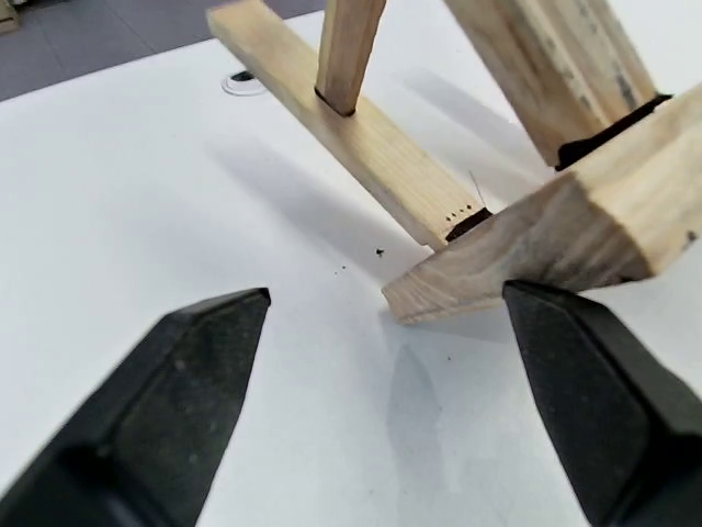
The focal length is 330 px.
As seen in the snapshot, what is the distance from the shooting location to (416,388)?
18.1 cm

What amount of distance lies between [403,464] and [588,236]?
132 millimetres

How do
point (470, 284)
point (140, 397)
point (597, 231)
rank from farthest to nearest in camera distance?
point (470, 284), point (597, 231), point (140, 397)

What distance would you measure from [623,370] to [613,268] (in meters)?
0.030

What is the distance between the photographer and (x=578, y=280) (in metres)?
0.083

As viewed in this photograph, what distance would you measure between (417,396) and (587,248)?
0.407 ft

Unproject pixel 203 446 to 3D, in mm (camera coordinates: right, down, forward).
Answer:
(-32, 33, 67)

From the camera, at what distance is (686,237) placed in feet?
0.231

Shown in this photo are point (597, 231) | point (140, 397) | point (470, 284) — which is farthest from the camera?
point (470, 284)

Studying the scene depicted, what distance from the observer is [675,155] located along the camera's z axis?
73mm

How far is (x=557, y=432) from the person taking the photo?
7.2 cm

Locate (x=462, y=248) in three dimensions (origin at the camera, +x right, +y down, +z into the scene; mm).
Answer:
(34, -11, 113)

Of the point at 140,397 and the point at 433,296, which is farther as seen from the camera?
the point at 433,296

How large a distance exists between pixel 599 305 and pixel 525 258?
0.075 feet

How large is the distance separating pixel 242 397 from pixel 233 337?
17 mm

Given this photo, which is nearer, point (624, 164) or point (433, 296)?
point (624, 164)

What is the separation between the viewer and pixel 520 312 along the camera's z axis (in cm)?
8.6

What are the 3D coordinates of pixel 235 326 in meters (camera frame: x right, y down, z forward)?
(-0.031, 0.011, 0.081)

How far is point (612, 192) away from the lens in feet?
0.230

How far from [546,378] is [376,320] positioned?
132 millimetres

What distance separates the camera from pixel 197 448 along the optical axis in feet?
0.215

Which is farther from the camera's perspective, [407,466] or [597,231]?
[407,466]

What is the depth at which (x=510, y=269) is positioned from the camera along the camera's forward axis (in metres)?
0.095
